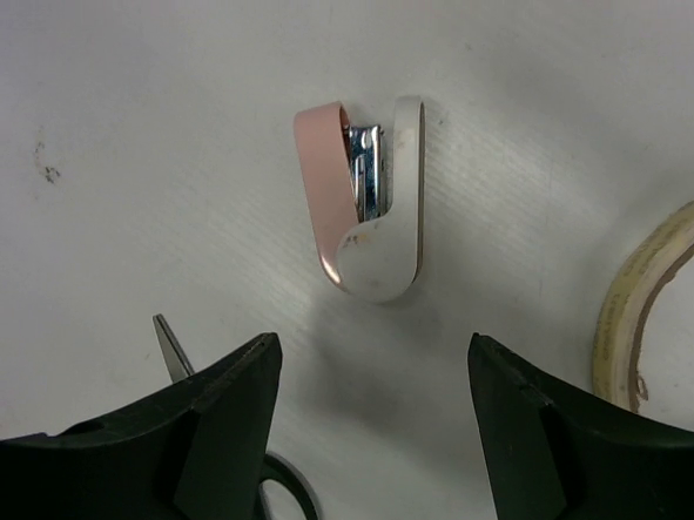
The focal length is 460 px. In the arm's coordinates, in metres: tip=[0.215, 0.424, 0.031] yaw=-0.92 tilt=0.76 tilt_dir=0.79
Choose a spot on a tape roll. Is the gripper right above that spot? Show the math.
Tape roll: at (653, 264)
Where the gripper would land: (381, 328)
Offset right in the picture ≈ 0.087 m
Offset up in the picture ≈ 0.024 m
Picture right, in the arm's axes = (cos(yaw), sin(yaw)) = (cos(-0.92), sin(-0.92)) = (0.606, -0.796)
Picture up, in the arm's axes = (-sin(yaw), cos(yaw)) = (0.796, 0.606)
Move = offset right × picture right + offset up × picture up = 0.087 × (0.606, -0.796) + 0.024 × (0.796, 0.606) = (0.072, -0.055) m
New position = tip + move = (0.215, 0.424) + (0.072, -0.055) = (0.287, 0.369) m
Length of the move = √(0.072² + (-0.055)²) = 0.091 m
Lined up (within 0.02 m)? 0.091 ≥ 0.02, so no
